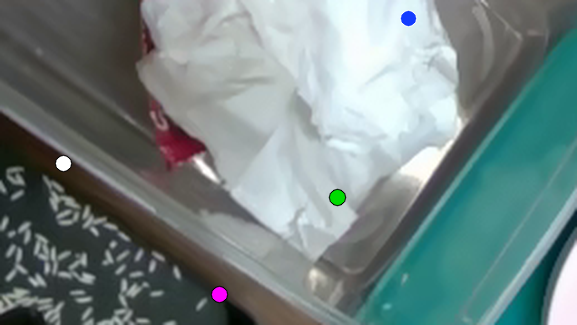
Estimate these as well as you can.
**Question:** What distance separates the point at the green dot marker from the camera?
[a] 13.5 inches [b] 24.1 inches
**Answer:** [a]

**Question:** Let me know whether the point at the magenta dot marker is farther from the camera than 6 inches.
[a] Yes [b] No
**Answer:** [a]

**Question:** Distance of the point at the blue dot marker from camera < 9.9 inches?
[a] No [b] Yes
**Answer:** [a]

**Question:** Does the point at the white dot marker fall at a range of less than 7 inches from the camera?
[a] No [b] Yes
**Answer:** [a]

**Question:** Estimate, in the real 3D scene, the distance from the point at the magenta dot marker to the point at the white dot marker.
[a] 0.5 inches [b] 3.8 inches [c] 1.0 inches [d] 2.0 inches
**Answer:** [b]

